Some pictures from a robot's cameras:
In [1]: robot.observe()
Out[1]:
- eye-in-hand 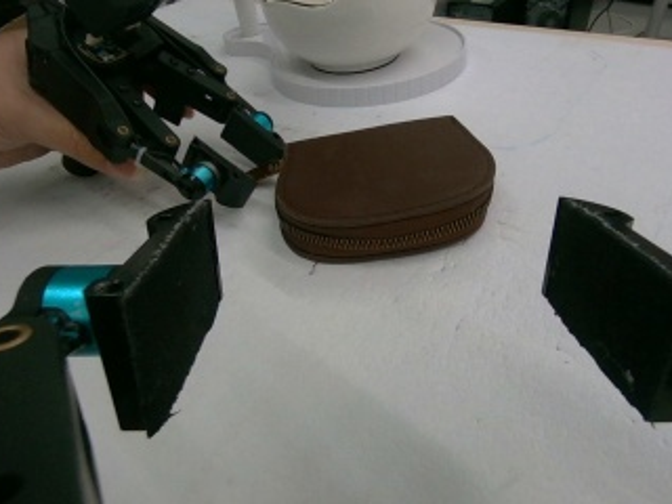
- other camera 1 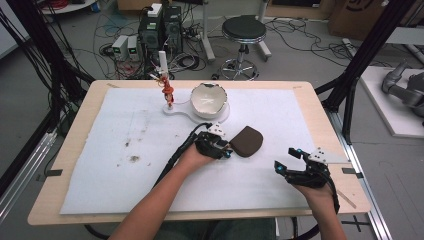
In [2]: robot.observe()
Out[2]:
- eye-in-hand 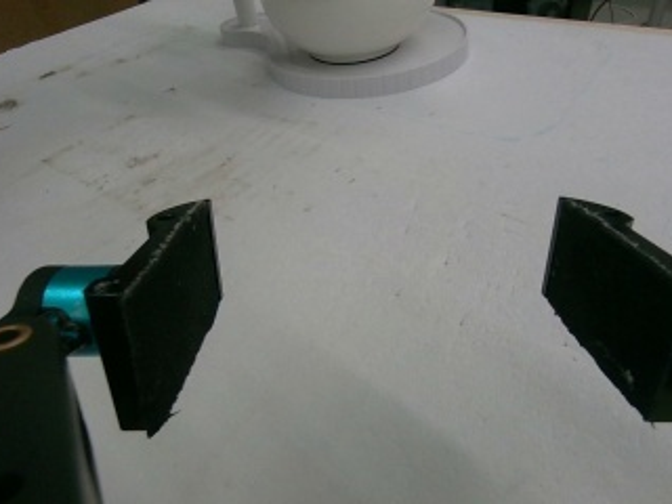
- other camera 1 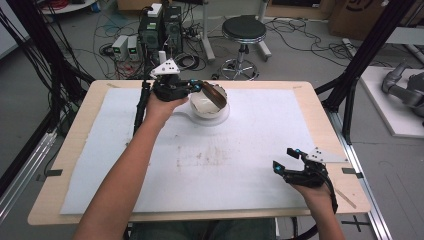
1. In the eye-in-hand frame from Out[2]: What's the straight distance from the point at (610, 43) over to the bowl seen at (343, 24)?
roughly 21.1cm
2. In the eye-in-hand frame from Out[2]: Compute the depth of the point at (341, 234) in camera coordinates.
roughly 22.2cm
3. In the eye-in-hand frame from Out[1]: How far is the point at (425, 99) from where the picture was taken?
roughly 33.3cm
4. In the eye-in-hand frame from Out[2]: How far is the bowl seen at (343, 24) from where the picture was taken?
roughly 30.6cm
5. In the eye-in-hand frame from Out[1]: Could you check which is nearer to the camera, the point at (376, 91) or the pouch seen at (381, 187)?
the pouch seen at (381, 187)
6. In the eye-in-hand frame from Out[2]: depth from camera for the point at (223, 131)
roughly 31.7cm
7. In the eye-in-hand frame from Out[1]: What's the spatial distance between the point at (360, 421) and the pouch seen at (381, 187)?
roughly 10.4cm
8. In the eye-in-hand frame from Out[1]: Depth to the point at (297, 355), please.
roughly 18.0cm
